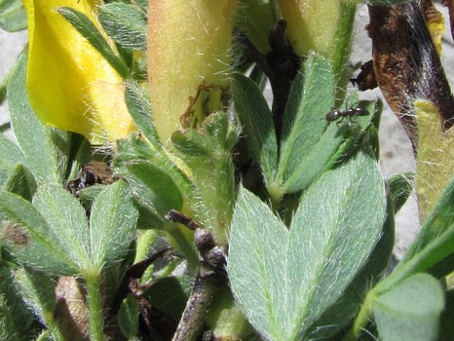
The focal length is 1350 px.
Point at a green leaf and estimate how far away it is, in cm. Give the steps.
Position in the image: (305, 250)
Endpoints: (246, 317), (377, 167)
Size in the image = sqrt((377 - 246)^2 + (317 - 167)^2) = 199 px
Actual size: about 1.1 cm
Depth = focal length * actual size / size in the image = 1350 * 1.1 / 199 = 7.5 cm
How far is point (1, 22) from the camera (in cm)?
11.0
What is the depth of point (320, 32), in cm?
8.7
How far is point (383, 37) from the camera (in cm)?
9.0
